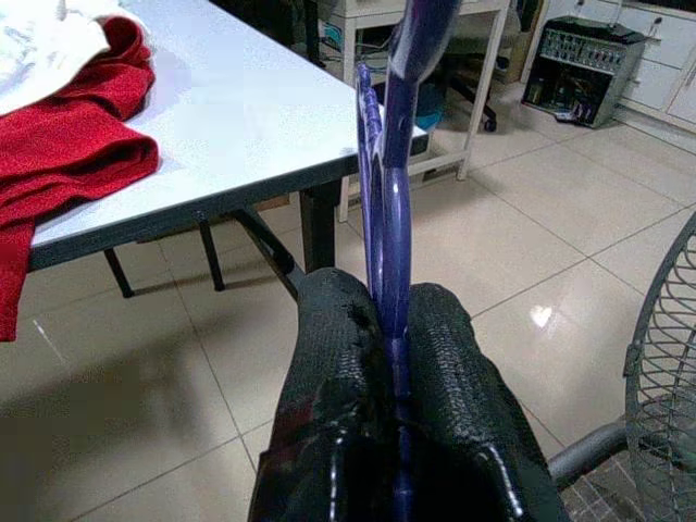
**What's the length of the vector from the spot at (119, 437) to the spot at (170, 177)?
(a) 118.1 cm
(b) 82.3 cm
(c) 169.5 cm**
b

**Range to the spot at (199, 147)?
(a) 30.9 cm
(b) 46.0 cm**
a

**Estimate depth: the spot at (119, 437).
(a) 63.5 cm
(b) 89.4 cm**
b

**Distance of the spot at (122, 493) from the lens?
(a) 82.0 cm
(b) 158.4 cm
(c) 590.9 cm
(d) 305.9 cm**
a

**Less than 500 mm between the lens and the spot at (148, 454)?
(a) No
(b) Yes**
a

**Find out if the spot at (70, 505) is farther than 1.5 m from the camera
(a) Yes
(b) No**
b

